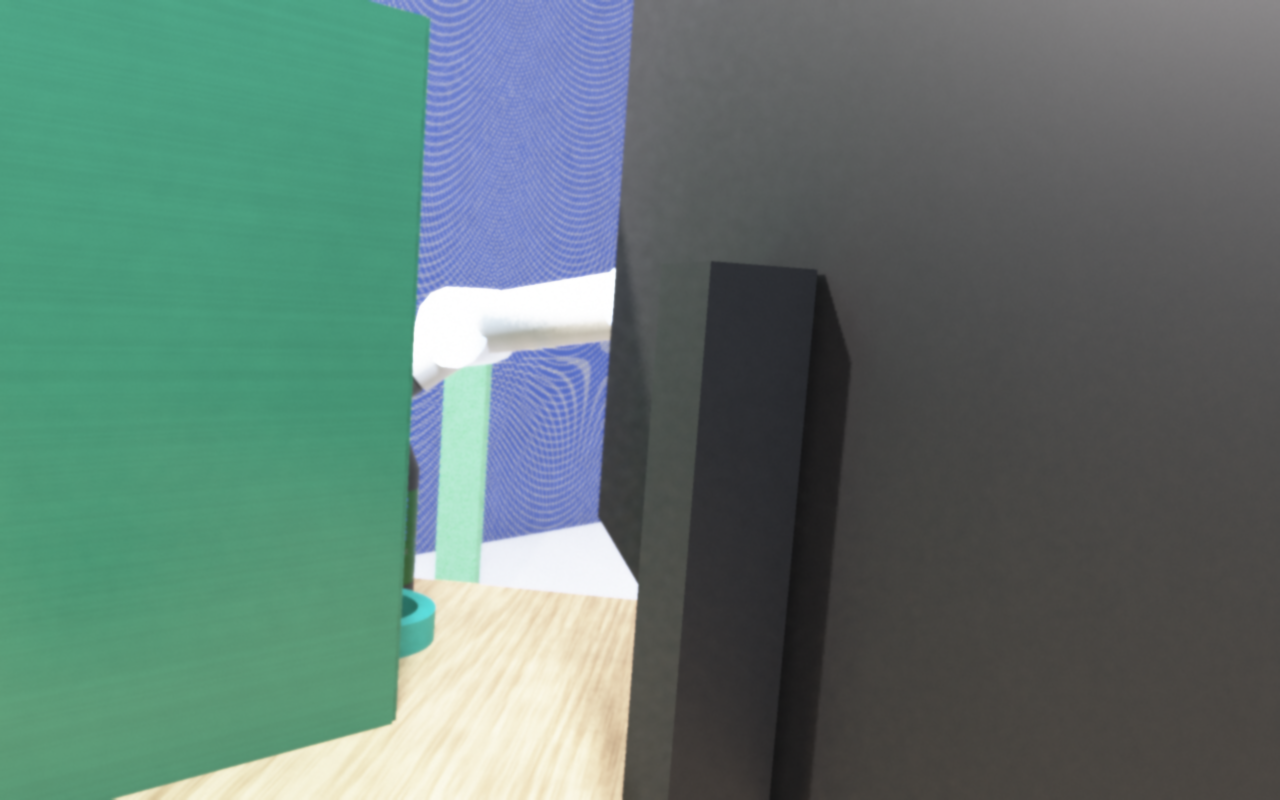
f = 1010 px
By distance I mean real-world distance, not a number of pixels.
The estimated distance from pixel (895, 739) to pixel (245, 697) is 46 cm.
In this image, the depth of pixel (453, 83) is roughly 382 cm.
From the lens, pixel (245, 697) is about 55 cm away.
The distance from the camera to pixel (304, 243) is 54 cm.
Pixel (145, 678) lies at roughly 51 cm from the camera.
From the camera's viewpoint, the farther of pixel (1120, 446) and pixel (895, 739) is pixel (895, 739).
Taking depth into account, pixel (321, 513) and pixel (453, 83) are 353 cm apart.
